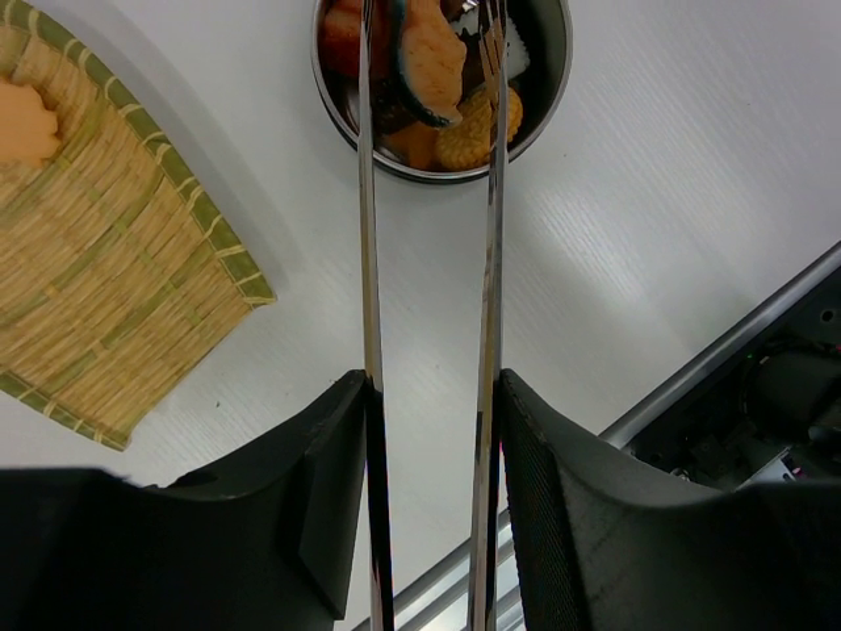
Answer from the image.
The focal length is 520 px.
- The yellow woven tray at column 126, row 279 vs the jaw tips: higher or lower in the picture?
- higher
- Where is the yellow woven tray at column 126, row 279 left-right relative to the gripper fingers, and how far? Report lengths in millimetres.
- 168 mm left
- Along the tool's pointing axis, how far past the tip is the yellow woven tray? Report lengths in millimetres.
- 113 mm
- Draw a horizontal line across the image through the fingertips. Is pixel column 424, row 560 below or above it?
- below
